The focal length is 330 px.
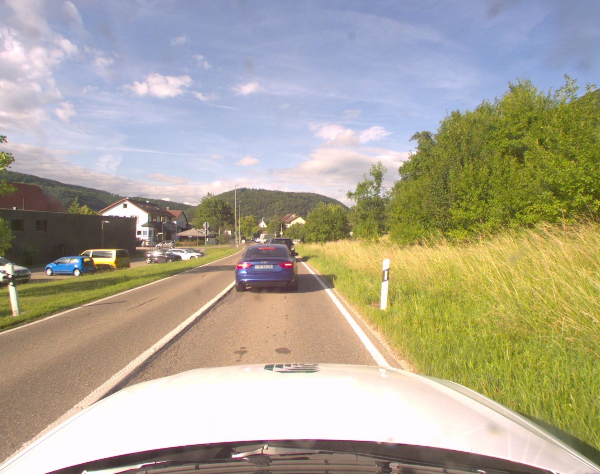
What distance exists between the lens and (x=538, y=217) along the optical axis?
348 inches

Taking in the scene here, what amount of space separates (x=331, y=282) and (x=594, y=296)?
7.43m

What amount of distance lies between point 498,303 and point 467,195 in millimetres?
8044

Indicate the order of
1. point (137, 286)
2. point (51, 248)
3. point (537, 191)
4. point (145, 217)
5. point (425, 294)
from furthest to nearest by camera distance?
point (145, 217)
point (51, 248)
point (137, 286)
point (537, 191)
point (425, 294)

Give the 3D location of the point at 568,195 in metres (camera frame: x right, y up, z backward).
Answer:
(6.30, 0.96, -8.12)

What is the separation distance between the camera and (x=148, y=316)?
6545 millimetres

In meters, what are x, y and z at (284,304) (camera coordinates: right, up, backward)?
(-0.37, -1.53, -7.68)

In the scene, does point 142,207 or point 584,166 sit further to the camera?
point 142,207

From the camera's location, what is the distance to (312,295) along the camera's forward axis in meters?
9.07

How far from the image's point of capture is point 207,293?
30.4 ft

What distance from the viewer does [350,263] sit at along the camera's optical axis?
1610 centimetres

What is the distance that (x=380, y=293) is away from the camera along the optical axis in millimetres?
7756

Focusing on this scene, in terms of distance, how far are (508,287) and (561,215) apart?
4312 millimetres

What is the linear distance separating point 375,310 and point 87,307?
20.9 ft

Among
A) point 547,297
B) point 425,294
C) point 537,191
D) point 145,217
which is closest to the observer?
point 547,297

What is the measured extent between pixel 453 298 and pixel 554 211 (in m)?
5.04

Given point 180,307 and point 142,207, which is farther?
point 142,207

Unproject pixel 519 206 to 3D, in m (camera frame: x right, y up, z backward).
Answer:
(6.65, 0.92, -10.41)

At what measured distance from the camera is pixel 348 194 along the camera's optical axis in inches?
1705

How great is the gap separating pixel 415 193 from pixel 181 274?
11.7 metres

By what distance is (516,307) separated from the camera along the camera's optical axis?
17.2ft

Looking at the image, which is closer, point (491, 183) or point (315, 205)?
point (491, 183)

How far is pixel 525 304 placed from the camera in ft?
16.2
